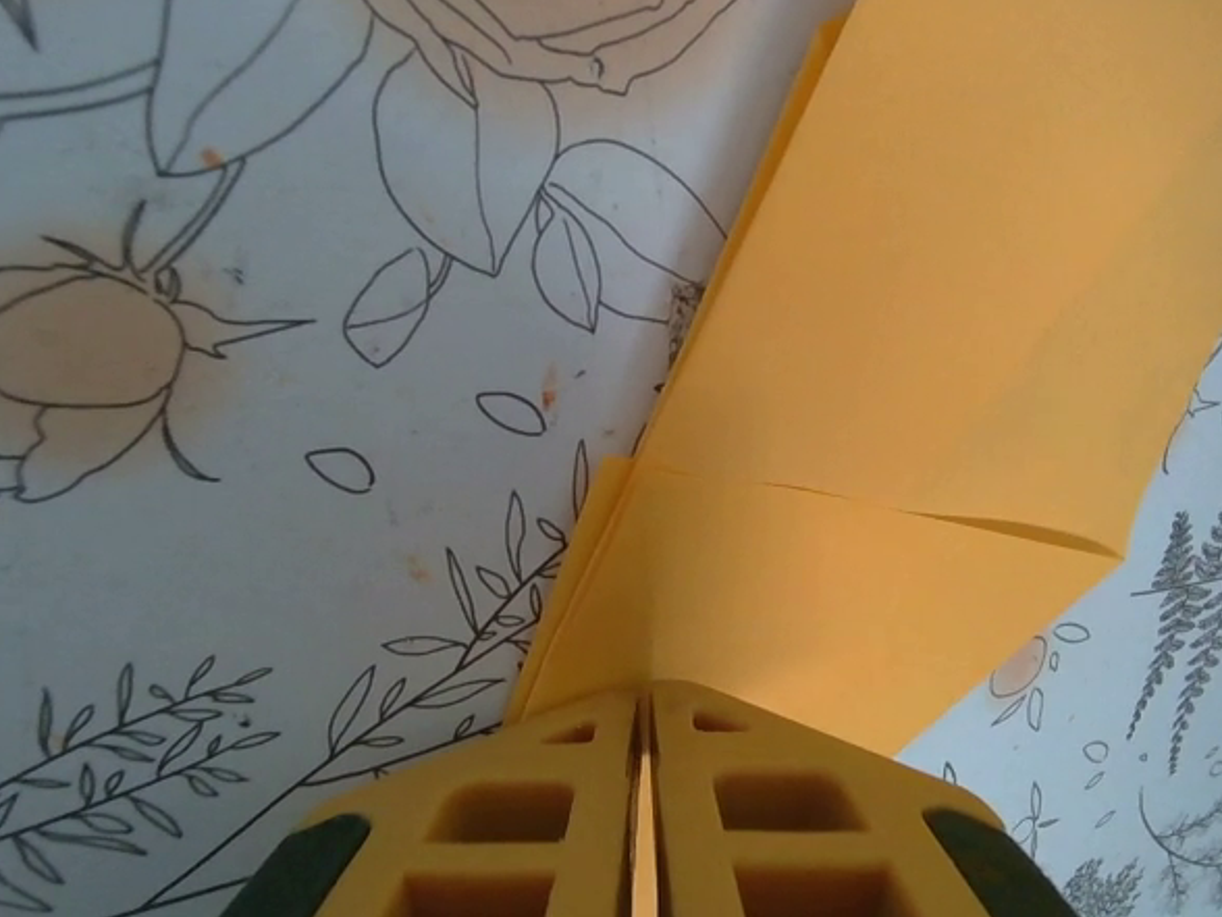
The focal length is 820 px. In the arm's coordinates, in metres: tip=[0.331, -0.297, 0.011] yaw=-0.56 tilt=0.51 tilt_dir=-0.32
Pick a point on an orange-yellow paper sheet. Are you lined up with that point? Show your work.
Orange-yellow paper sheet: at (1002, 238)
Where the gripper would land: (635, 715)
Gap right in the picture ≈ 0.049 m
Gap up in the picture ≈ 0.052 m
Picture right, in the arm's axes = (cos(yaw), sin(yaw)) = (cos(-0.56), sin(-0.56)) = (0.847, -0.531)
Picture up, in the arm's axes = (-sin(yaw), cos(yaw)) = (0.531, 0.847)
Move = gap right × picture right + gap up × picture up = 0.049 × (0.847, -0.531) + 0.052 × (0.531, 0.847) = (0.069, 0.018) m
New position = tip + move = (0.331, -0.297) + (0.069, 0.018) = (0.400, -0.279) m
Distance to move = √(0.069² + 0.018²) = 0.071 m
Lined up (within 0.02 m)? 0.071 ≥ 0.02, so no
